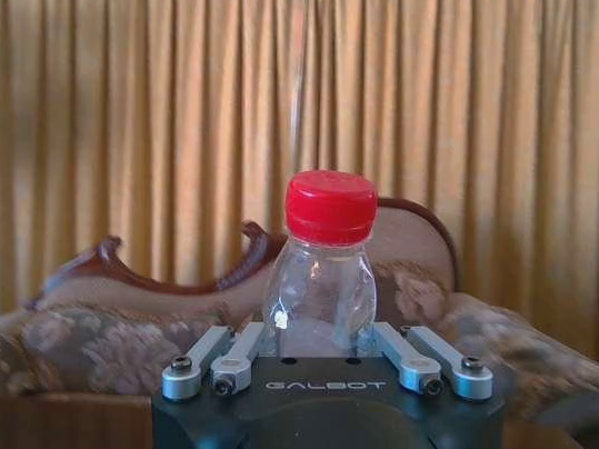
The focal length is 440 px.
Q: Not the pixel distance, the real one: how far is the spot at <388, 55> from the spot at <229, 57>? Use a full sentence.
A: Going straight from the spot at <388, 55> to the spot at <229, 57> covers 81.1 cm.
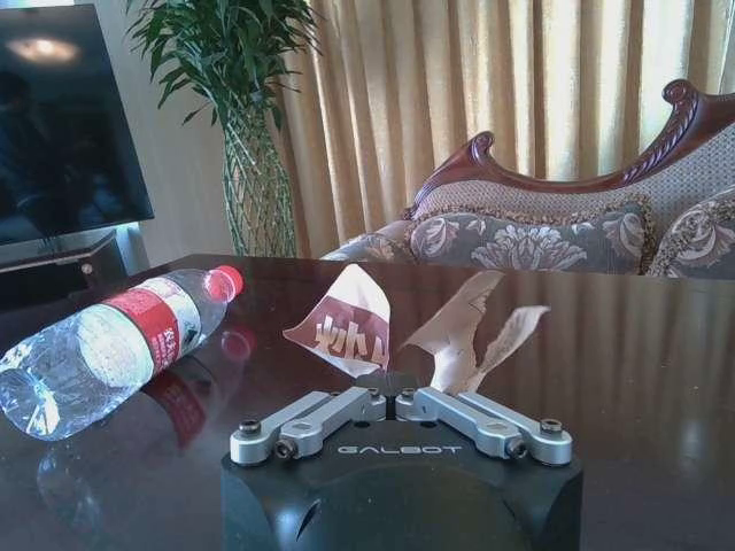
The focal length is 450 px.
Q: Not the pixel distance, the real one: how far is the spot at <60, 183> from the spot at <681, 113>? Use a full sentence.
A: Going straight from the spot at <60, 183> to the spot at <681, 113> covers 238.6 cm.
